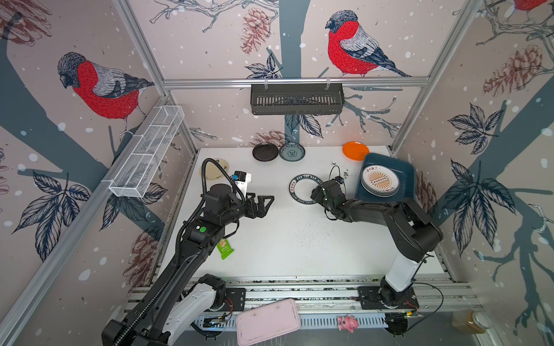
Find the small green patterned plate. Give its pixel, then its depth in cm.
(290, 151), 121.1 cm
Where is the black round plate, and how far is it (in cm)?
(264, 152), 130.2 cm
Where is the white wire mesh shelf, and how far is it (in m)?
(131, 180), 0.706 m
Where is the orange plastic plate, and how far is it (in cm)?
(357, 151), 120.5 cm
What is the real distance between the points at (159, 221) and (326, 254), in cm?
75.0
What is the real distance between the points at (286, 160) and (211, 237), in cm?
71.4
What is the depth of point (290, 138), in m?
1.229
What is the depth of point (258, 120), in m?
1.127
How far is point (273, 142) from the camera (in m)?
1.240
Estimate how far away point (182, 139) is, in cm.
115.7
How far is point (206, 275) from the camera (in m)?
0.682
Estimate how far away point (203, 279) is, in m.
0.656
